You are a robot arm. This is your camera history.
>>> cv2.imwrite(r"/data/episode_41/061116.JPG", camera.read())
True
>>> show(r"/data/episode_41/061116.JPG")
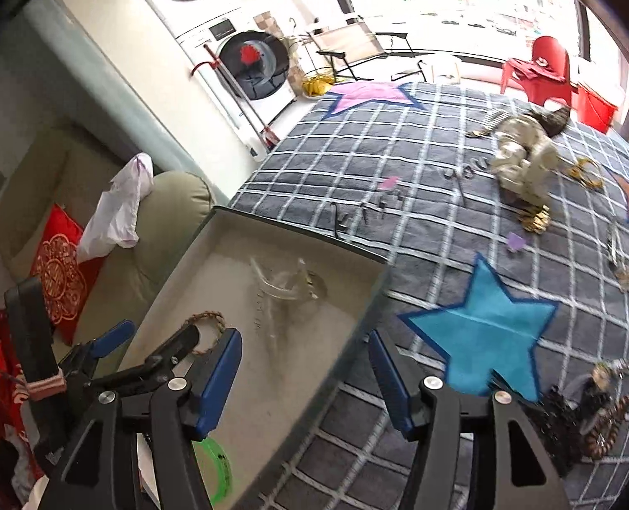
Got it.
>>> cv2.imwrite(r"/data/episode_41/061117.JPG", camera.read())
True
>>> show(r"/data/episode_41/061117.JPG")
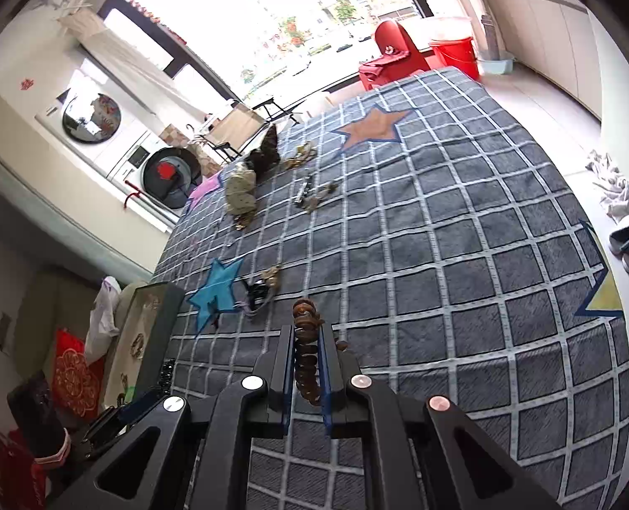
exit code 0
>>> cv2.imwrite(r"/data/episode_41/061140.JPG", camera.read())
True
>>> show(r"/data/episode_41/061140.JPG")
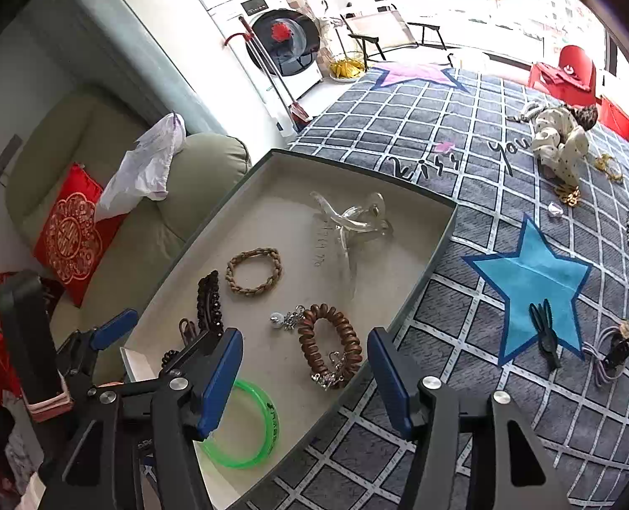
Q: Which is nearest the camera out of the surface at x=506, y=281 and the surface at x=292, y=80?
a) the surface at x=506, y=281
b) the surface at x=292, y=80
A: a)
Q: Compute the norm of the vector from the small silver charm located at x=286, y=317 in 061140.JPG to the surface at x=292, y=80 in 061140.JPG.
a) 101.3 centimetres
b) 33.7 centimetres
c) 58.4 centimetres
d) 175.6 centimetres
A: d)
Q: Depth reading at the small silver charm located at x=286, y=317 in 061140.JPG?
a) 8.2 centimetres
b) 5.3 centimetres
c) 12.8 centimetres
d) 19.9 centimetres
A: d)
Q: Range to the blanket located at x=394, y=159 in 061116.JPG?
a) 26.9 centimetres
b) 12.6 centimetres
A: a)
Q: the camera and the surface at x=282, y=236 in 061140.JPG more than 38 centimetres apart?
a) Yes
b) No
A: b)
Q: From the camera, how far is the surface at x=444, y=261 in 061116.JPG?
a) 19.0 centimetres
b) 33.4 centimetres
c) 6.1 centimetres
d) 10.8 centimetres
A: a)
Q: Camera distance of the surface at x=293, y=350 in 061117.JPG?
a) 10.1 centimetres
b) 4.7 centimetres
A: a)
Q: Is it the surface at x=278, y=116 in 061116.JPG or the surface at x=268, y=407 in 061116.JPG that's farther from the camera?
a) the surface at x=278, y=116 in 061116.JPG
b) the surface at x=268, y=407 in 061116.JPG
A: a)
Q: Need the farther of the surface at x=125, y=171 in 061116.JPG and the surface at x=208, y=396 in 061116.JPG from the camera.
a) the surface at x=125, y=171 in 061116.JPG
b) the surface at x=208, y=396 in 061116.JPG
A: a)
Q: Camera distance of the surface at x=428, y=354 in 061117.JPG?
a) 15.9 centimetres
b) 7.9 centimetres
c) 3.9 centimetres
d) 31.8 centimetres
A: a)
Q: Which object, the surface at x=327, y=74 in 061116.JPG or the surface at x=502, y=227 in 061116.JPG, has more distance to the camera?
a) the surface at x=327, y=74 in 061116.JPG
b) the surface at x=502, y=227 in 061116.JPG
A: a)
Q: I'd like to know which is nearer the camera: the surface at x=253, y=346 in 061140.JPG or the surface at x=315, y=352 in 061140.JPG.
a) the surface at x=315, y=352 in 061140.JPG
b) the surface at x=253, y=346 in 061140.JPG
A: a)
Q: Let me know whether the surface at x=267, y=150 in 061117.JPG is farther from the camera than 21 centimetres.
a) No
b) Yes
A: b)
